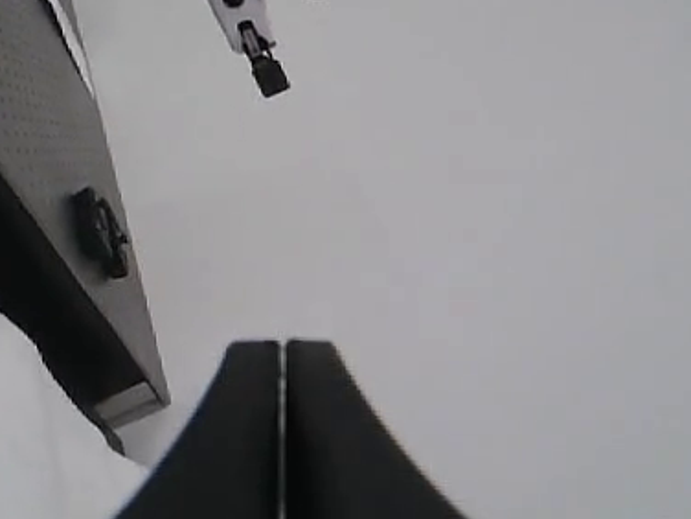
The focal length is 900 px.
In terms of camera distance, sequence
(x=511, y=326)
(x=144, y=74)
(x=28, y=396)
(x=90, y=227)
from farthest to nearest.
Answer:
(x=144, y=74)
(x=511, y=326)
(x=90, y=227)
(x=28, y=396)

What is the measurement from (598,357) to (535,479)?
0.15m

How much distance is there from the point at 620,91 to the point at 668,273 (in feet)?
0.87

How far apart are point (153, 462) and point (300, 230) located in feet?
1.11

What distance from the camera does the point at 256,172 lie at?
4.093 feet

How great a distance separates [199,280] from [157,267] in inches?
2.62

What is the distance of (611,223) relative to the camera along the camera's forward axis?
112.3 centimetres

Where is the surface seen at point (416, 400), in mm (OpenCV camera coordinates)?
(78, 155, 1049)

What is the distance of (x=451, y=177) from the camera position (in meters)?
1.19

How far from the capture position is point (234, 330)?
1.14m

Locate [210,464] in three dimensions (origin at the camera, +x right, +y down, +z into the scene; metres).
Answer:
(-0.013, 0.019, 0.086)

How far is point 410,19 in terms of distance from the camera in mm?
1316

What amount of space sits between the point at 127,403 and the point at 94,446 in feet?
0.38

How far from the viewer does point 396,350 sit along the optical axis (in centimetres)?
108.3

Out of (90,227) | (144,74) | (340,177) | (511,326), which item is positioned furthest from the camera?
(144,74)

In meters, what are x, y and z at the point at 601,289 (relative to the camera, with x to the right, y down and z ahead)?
(0.293, 0.032, 1.085)

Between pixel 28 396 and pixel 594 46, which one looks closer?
pixel 28 396

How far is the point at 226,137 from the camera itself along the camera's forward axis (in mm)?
1288

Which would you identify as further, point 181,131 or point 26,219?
point 181,131

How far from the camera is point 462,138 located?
1.21 m

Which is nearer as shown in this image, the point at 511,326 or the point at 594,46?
the point at 511,326

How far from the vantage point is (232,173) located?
125.7 cm

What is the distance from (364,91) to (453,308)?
1.164 ft
